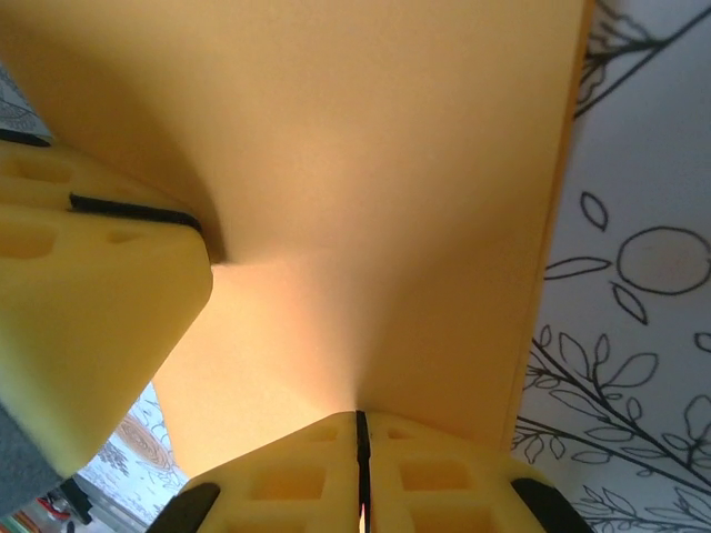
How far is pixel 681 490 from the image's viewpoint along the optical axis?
6.3 centimetres

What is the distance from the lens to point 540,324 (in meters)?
0.060

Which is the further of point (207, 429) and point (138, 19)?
point (207, 429)

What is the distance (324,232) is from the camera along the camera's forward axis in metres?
0.070

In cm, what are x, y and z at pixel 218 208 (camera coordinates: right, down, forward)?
(-2.6, -1.1, 7.9)

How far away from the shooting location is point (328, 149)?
0.062 m

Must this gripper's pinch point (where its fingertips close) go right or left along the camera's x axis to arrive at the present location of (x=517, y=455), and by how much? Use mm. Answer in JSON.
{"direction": "right", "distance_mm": 27}

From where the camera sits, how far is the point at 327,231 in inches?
2.74

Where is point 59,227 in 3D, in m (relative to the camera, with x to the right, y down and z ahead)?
(-0.045, -0.006, 0.064)

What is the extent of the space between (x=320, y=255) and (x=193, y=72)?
0.034m

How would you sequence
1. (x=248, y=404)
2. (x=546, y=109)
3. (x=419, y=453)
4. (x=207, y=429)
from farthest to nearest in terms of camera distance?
(x=207, y=429) → (x=248, y=404) → (x=419, y=453) → (x=546, y=109)

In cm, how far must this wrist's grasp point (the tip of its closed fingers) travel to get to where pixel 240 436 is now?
4.7

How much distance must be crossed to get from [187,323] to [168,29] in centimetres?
4.9

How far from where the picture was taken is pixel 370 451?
71 mm

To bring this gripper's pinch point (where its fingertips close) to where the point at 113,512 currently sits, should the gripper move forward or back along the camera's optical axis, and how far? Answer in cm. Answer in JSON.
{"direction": "forward", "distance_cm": 21.3}

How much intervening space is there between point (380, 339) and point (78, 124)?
0.239 feet

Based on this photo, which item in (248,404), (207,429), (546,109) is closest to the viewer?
(546,109)

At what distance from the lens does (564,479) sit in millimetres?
73

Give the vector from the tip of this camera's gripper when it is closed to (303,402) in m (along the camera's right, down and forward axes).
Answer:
(-0.014, -0.005, 0.005)

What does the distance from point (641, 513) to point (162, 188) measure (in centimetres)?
10.1

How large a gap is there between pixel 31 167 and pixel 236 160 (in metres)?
0.042

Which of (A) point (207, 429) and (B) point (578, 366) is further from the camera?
(A) point (207, 429)

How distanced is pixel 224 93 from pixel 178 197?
2.6 cm

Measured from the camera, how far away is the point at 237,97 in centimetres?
6.5

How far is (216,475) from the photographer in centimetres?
6.4

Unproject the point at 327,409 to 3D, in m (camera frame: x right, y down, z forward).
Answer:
(-0.007, 0.031, 0.095)

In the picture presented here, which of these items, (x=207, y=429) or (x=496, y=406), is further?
(x=207, y=429)
